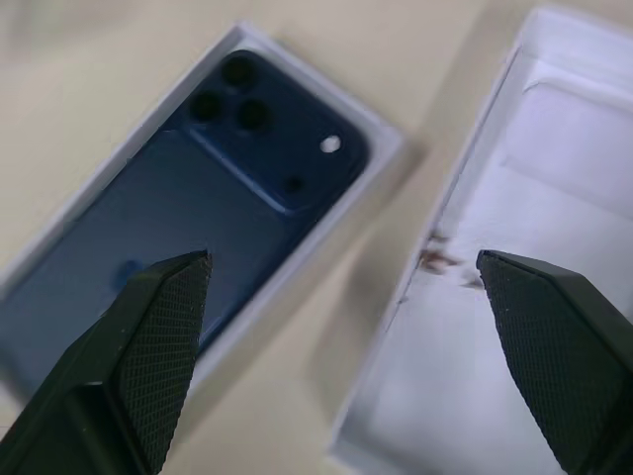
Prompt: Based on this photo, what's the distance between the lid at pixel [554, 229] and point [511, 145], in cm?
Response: 4.0 cm

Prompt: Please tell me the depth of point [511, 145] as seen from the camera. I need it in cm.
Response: 16.9 cm

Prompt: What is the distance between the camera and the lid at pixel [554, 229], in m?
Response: 0.160 m

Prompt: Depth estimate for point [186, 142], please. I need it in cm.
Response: 17.9 cm

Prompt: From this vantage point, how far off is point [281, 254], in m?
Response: 0.165 m

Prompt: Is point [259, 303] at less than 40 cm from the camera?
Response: Yes

